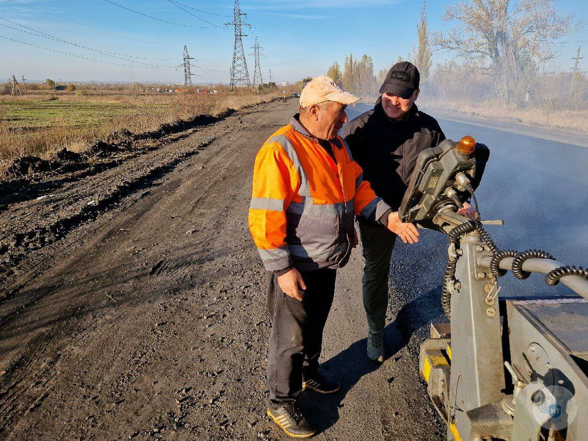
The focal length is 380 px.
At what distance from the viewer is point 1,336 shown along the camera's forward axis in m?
3.41

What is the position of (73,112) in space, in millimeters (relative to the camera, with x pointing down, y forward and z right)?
(-8565, 30312, -17452)

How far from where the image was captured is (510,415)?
5.23 ft

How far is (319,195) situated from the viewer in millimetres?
2141

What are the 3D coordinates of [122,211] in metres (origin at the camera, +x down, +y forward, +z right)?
(-0.16, 6.74, -3.01)

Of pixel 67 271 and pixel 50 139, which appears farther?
pixel 50 139

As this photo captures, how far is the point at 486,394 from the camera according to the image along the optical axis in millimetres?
1695

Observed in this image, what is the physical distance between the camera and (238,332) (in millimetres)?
3477

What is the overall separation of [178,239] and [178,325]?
216cm

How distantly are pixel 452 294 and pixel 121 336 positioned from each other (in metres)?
2.86

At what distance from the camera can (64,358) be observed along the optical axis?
315cm

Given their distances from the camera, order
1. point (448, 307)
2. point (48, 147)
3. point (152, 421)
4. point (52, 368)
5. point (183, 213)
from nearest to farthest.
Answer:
point (448, 307)
point (152, 421)
point (52, 368)
point (183, 213)
point (48, 147)

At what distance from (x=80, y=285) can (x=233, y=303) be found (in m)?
1.78

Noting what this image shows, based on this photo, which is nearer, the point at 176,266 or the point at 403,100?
the point at 403,100

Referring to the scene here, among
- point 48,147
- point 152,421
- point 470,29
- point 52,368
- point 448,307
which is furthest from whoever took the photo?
point 470,29

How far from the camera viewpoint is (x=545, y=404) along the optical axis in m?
1.32

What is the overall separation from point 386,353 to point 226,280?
6.57ft

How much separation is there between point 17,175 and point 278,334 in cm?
871

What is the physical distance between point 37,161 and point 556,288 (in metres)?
10.6

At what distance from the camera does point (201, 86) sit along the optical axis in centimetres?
5788

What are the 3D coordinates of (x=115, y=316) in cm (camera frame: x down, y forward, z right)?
(93, 371, -173)

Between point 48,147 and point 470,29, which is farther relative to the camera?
point 470,29

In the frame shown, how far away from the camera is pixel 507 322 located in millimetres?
1802
